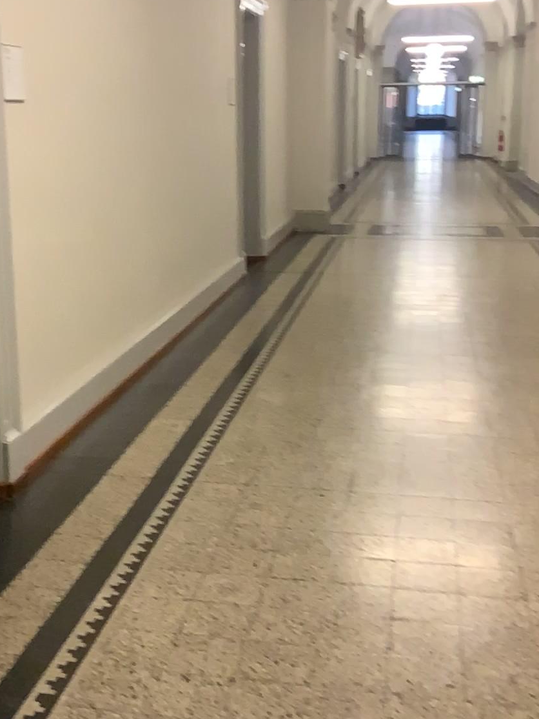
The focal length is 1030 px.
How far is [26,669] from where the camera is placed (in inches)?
109

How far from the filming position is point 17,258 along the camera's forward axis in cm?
410

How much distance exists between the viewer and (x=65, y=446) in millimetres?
4586

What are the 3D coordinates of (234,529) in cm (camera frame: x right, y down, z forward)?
(-13, 61, 374)

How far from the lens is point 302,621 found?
3087mm

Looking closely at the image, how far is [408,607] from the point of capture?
318 cm

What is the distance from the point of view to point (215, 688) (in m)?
2.72

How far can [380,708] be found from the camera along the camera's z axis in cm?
265

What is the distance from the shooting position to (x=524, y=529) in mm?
3763

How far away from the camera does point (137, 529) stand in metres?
3.71
